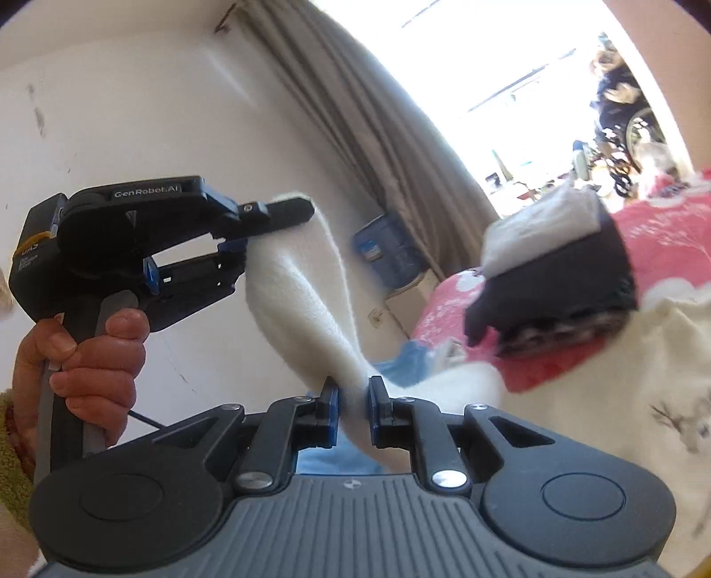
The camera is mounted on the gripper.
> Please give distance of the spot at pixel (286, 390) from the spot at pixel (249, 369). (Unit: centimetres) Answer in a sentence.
From the spot at pixel (286, 390) to the spot at pixel (249, 369) it is 18.6 cm.
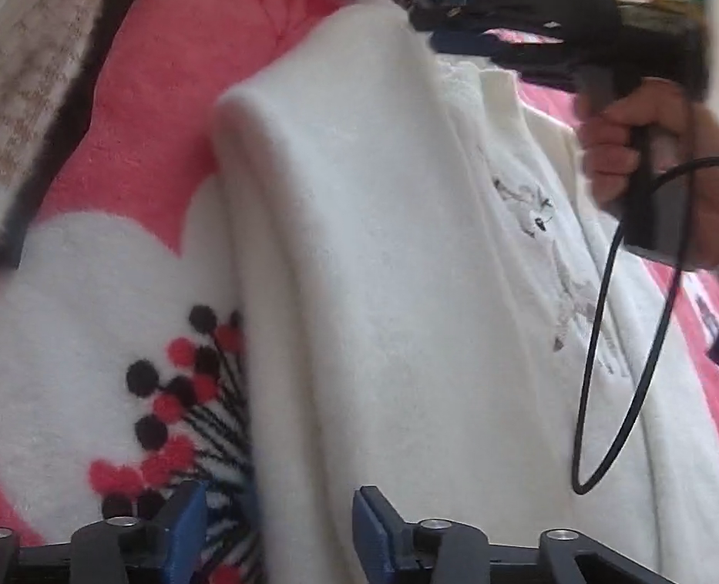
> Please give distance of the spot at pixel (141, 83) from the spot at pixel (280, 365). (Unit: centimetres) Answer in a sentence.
From the spot at pixel (141, 83) to the spot at pixel (280, 365) it is 14.5 cm.
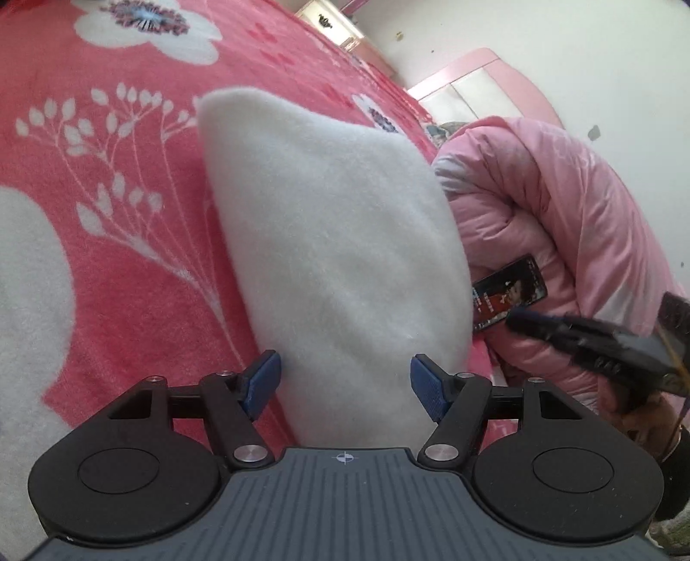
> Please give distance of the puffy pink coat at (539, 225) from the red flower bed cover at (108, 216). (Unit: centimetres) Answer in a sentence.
From the puffy pink coat at (539, 225) to the red flower bed cover at (108, 216) it is 55.9 cm.
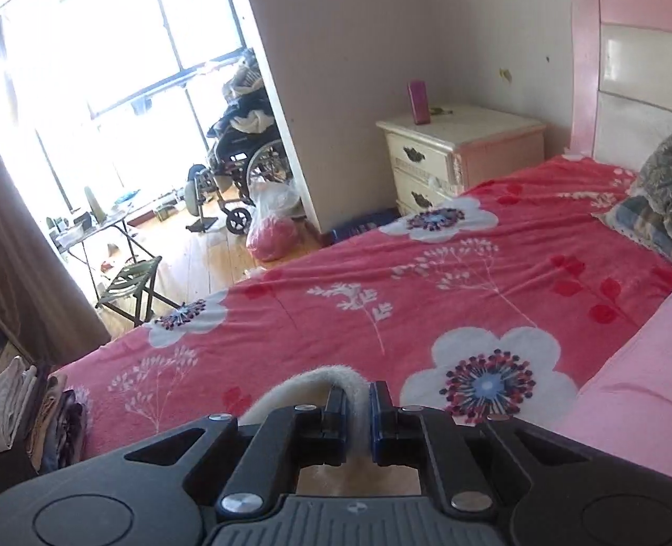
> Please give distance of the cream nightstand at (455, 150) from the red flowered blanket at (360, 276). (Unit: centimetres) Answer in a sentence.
From the cream nightstand at (455, 150) to the red flowered blanket at (360, 276) it is 57.5 cm.
